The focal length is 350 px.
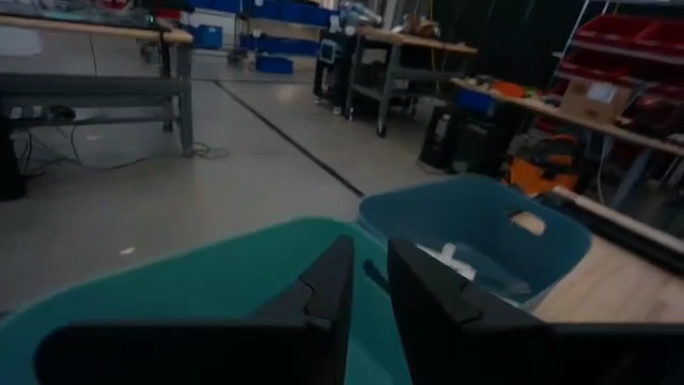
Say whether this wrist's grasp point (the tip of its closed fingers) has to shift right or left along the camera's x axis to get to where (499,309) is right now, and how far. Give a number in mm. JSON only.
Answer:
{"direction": "right", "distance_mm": 18}

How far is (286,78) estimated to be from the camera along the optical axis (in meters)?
5.59

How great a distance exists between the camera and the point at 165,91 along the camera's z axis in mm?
2367

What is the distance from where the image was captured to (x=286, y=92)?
4856mm

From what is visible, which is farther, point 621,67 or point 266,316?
point 621,67

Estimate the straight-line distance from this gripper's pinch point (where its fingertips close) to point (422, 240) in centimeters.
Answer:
40.9

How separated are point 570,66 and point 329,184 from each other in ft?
10.08

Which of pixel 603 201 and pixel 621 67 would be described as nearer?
pixel 603 201

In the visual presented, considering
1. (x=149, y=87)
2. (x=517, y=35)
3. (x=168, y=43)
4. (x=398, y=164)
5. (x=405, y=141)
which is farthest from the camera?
(x=517, y=35)

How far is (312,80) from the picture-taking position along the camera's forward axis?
581.9 centimetres

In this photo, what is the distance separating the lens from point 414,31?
3.92m

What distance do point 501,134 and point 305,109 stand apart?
229.8 cm

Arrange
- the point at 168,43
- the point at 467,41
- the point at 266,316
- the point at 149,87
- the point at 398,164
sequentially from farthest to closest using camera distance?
the point at 467,41 > the point at 398,164 > the point at 149,87 > the point at 168,43 > the point at 266,316

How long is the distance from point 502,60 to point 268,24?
3718mm

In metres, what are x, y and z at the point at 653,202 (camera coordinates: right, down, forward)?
(2.620, 0.054, 2.899)

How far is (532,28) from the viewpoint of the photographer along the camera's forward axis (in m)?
4.05

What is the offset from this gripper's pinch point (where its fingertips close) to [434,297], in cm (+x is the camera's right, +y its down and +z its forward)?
(0.8, 0.1, -4.2)

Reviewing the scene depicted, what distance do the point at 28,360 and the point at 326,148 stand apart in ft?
10.21

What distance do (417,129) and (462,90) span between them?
1.12 meters

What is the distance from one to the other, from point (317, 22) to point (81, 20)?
14.778 ft

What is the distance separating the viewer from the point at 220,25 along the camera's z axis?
5.71 m

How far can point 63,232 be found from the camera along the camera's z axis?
163.2 centimetres

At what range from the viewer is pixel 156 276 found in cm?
25.4

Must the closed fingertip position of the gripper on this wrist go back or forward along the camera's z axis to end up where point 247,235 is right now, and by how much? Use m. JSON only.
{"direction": "forward", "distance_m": 0.190}

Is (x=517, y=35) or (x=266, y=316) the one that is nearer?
(x=266, y=316)

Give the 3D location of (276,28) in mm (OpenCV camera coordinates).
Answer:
(-1148, -2831, 5806)

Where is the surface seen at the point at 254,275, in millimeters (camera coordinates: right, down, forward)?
(-83, 73, 320)
